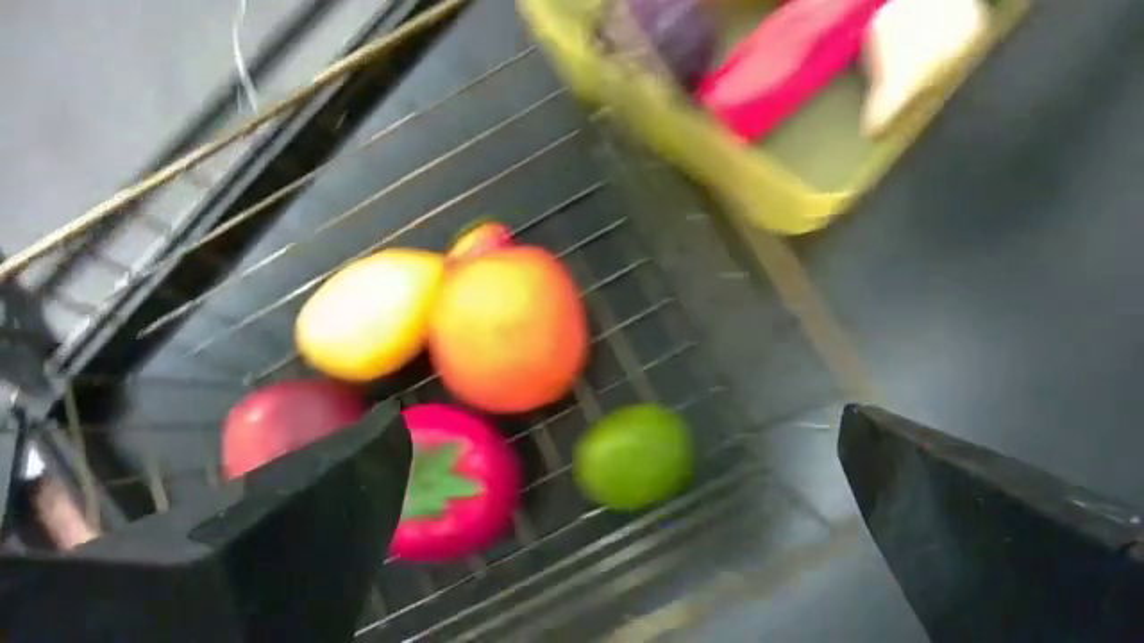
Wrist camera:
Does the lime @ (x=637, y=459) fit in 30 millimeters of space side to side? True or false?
False.

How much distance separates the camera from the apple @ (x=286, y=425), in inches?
9.9 inches.

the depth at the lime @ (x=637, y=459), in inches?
9.7 inches.

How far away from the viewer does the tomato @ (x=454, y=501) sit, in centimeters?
23.8 centimeters.

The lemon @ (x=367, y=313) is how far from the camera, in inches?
10.5 inches.

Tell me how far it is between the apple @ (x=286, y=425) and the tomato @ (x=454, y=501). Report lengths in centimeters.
8.2 centimeters.

